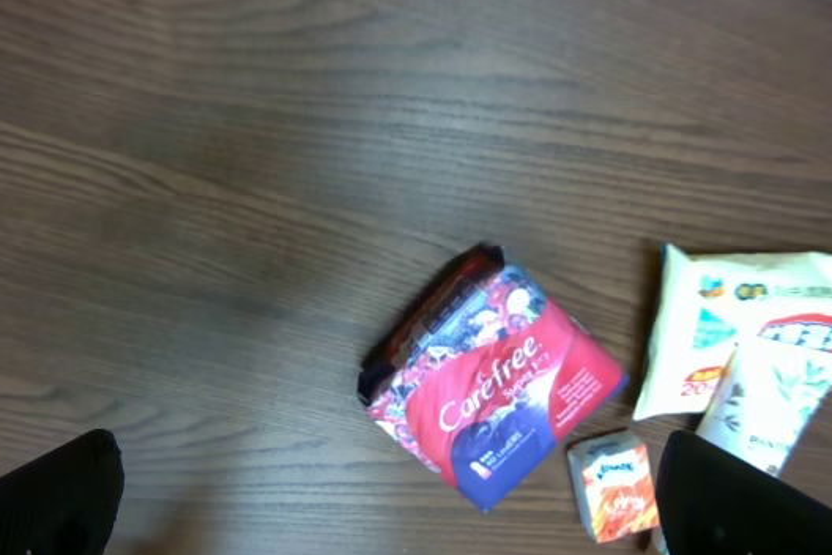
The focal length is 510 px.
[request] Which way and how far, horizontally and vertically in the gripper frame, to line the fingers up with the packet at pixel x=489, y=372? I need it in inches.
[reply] The gripper should go 2.5 in right and 4.3 in down.
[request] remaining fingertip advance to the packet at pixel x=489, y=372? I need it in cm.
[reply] Roughly 17.5 cm.
